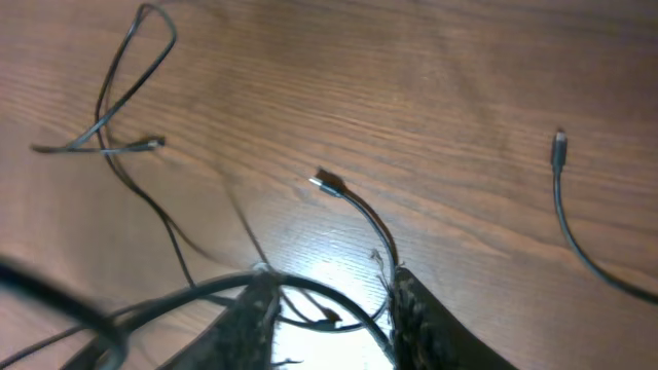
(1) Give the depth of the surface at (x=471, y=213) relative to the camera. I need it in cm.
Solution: Around 29.7 centimetres.
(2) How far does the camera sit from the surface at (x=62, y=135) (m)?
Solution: Maybe 0.438 metres.
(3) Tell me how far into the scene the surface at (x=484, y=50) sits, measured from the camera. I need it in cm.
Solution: It's roughly 29.0 centimetres from the lens.
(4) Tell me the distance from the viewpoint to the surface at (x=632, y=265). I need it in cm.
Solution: It's roughly 26.3 centimetres from the lens.
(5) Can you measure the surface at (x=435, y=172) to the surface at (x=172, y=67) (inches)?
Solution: It comes to 12.4 inches.
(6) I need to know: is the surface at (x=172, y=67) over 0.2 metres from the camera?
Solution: yes
